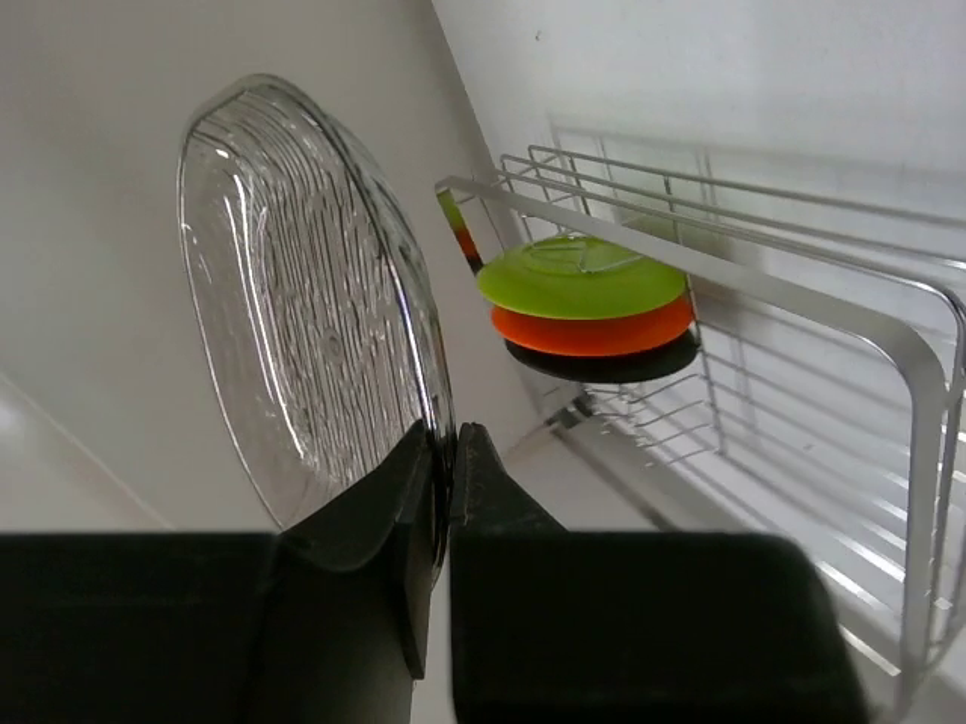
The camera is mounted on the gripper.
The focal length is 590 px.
Distance from the jaw tips to the orange plate at x=625, y=335 along the approach axis in m?
=> Estimated 0.184 meters.
Which way is the orange plate at x=625, y=335 from the fingertips, left or right, and how far in m?
=> Looks like 0.106 meters to the right.
How far left or right should I steer the arm to line up with the black plate at x=655, y=362 in m?
=> Best guess: 0.132 meters to the right.
Is the green plate at x=584, y=278 left or right of the gripper, and by how much in m?
=> Should be 0.080 meters to the right.
If the hand keeps moving straight where it points, how far until the fingertips are level with the green plate at x=584, y=278 in m?
=> It's 0.219 meters.
